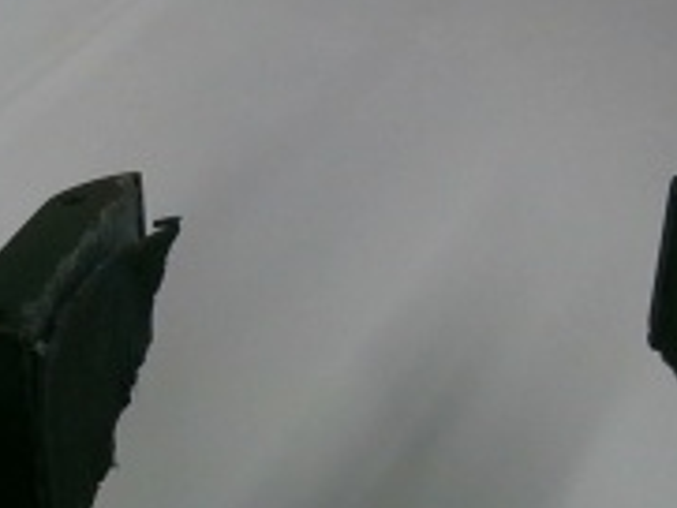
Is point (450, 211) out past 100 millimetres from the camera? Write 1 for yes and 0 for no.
1
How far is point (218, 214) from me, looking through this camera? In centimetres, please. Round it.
19 centimetres
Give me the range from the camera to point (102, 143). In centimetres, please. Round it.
20 centimetres
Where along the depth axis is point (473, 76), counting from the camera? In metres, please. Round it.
0.22 metres
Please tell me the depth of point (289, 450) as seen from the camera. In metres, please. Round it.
0.17 metres
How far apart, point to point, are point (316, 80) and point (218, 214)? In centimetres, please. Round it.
5 centimetres
